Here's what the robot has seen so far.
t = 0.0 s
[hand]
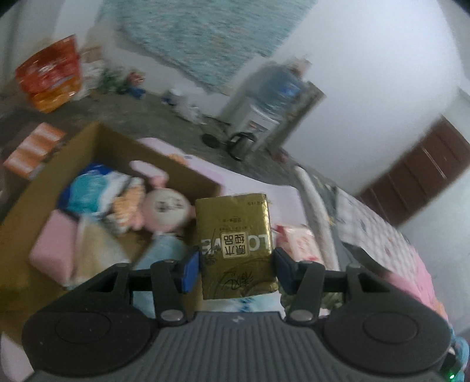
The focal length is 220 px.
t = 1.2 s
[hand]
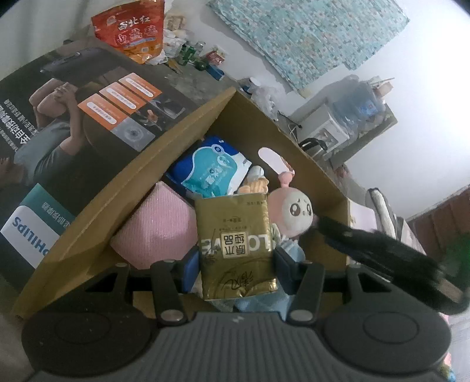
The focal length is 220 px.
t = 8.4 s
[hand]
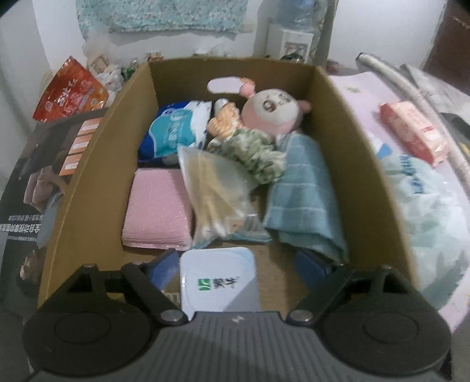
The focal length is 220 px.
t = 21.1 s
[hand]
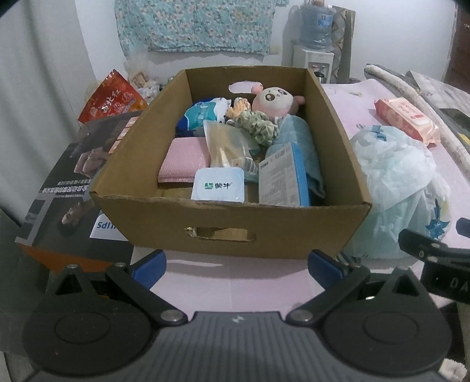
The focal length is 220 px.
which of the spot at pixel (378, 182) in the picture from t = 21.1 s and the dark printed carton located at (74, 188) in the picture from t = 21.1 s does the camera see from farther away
I think the dark printed carton located at (74, 188) in the picture from t = 21.1 s.
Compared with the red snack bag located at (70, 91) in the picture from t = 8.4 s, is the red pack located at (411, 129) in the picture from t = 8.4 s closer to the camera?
yes
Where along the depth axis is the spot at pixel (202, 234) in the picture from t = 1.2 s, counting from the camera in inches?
The depth is 5.2 inches.
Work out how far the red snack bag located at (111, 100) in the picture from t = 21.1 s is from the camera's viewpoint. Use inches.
Approximately 43.2 inches.
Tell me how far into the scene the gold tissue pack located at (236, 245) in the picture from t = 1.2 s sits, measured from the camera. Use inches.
Approximately 5.1 inches.
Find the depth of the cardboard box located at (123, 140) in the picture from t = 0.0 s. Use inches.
14.1 inches, roughly.
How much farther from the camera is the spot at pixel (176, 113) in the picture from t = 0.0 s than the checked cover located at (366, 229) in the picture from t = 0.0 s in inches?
27.8 inches.
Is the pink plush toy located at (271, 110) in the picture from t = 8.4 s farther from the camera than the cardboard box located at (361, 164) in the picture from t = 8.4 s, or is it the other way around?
The pink plush toy is deeper.
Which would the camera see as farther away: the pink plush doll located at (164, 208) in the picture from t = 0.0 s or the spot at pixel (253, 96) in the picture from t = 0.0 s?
the spot at pixel (253, 96) in the picture from t = 0.0 s
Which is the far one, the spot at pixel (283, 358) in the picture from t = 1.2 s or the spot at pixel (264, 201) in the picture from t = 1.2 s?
My answer is the spot at pixel (264, 201) in the picture from t = 1.2 s.
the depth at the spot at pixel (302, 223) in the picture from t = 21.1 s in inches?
About 7.8 inches.
